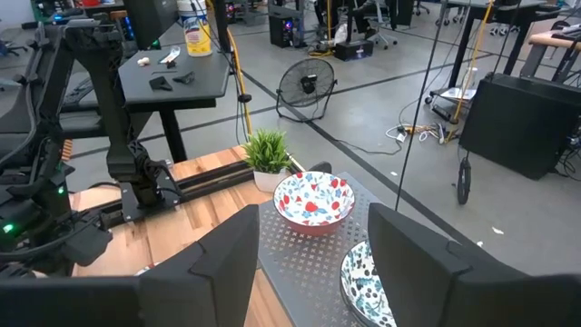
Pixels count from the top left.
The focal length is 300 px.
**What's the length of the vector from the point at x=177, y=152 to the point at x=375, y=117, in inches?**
I'd say 77.1 inches.

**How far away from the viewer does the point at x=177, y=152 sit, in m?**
Close to 1.643 metres.

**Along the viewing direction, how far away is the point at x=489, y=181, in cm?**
About 205.3 centimetres from the camera.

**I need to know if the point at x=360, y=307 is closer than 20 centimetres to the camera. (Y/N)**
N

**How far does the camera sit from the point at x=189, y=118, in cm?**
Its depth is about 290.8 centimetres.

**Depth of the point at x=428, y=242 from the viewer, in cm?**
Looks like 7.5 centimetres.

